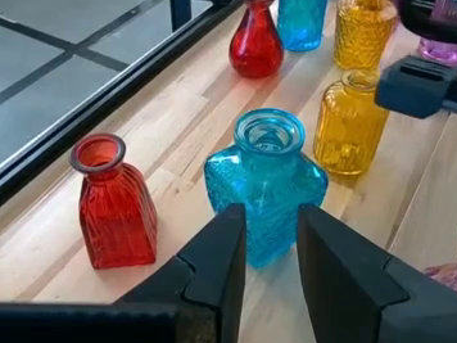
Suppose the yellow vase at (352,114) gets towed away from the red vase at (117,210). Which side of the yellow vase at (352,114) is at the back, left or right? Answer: left
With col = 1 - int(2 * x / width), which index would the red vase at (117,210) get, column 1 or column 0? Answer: column 1
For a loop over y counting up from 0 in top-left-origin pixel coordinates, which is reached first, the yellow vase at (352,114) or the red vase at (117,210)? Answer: the yellow vase
